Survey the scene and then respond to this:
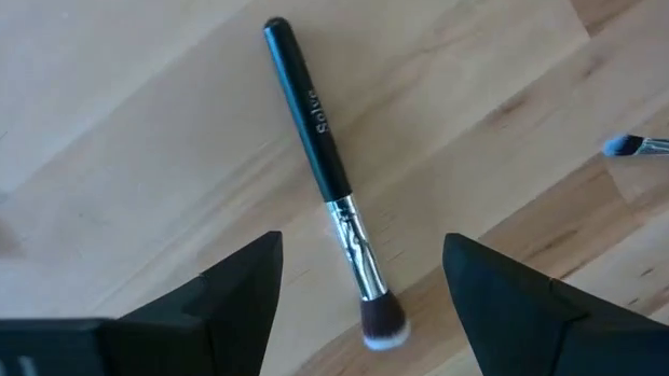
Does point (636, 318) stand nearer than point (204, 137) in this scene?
Yes

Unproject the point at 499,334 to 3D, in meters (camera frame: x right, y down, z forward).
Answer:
(0.037, 0.033, 0.077)

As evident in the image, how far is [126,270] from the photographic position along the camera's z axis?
0.15 meters

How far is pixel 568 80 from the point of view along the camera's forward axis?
14.3 cm

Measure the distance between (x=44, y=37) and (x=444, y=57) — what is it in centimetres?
15.1

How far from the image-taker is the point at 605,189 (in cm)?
15.4

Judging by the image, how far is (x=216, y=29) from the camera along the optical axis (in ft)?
0.43

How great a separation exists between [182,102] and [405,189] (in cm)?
9.6

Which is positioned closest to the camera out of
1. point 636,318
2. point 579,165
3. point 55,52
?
point 636,318

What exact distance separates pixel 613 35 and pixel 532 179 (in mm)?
66

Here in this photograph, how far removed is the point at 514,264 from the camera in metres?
0.08

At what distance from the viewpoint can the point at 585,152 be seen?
0.15m

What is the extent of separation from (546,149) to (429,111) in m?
0.06

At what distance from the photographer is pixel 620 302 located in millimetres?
167

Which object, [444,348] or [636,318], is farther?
[444,348]

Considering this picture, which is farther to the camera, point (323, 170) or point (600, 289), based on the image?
point (600, 289)

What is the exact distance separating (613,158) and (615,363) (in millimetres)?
137

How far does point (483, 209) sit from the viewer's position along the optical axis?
6.02 inches

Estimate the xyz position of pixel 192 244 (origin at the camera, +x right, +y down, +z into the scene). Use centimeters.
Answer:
(-6.0, 2.4, 14.9)

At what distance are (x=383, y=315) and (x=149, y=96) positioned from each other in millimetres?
129

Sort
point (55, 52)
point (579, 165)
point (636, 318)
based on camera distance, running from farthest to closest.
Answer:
point (579, 165), point (55, 52), point (636, 318)

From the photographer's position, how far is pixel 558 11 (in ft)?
0.45

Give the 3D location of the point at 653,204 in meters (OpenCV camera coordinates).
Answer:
(0.146, 0.007, 0.157)
